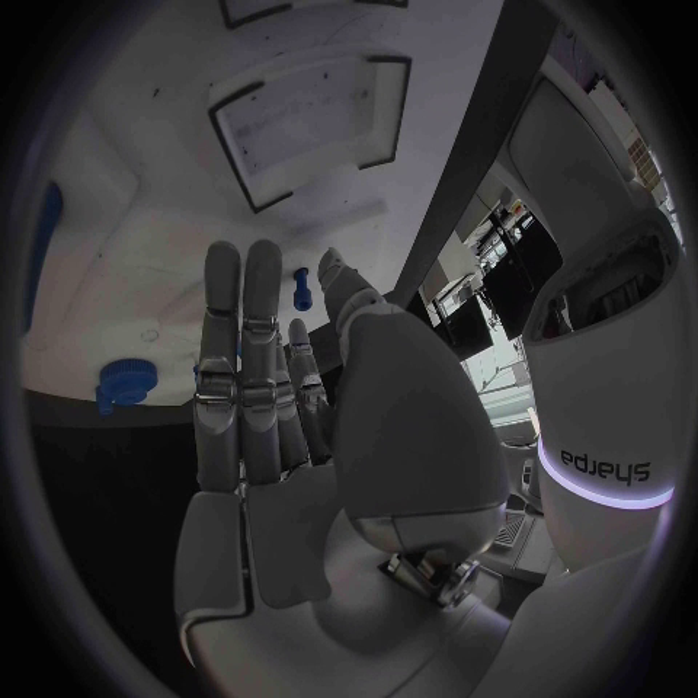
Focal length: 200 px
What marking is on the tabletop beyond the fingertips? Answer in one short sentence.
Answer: Dark corner lines mark out a four-sided area on the pale surface.
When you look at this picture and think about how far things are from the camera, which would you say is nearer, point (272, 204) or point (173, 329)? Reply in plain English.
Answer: Point (272, 204).
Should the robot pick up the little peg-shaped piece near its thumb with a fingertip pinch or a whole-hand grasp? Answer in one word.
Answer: Pinch
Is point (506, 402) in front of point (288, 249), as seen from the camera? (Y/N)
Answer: N.
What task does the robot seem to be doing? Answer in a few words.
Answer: Reaching for tabletop parts
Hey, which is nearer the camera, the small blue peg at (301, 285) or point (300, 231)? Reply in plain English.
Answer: Point (300, 231) is the nearer one.
